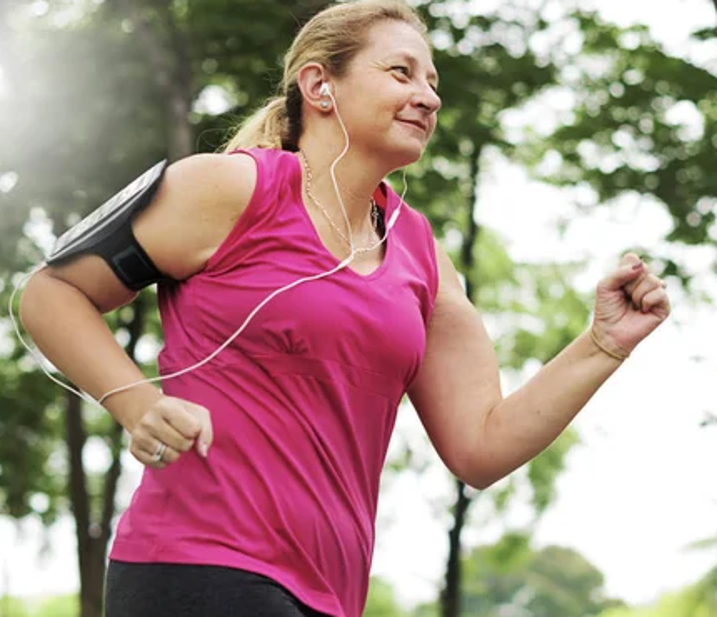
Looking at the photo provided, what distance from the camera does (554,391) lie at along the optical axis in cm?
249

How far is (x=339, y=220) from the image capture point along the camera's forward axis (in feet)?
8.28

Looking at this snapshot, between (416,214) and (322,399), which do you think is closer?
(322,399)

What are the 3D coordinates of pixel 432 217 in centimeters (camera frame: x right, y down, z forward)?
(85, -104, 1505)

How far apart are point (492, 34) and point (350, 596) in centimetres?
1294

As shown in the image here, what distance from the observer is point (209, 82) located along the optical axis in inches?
491

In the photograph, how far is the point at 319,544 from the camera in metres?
2.19

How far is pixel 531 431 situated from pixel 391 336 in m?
0.37

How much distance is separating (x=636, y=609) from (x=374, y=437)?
6098 centimetres

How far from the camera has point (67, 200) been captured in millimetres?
12822

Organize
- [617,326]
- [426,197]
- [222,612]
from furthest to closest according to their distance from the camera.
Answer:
[426,197], [617,326], [222,612]

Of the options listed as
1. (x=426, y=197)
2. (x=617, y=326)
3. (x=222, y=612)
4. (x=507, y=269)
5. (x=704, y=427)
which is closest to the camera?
(x=222, y=612)

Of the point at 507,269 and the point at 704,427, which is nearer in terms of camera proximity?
the point at 704,427

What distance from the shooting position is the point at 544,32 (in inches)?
583

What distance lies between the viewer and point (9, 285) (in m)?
14.3

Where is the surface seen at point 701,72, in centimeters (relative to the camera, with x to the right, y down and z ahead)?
(332, -228, 1273)

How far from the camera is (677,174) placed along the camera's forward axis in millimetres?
13457

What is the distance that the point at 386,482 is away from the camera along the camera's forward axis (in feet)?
67.3

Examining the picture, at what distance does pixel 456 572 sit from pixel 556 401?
51.5ft

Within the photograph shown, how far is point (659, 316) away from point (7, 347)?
55.6ft

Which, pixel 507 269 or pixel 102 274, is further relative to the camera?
pixel 507 269

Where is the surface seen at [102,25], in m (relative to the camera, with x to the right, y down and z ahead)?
(-2.55, -2.82, 13.09)

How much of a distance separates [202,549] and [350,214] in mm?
769
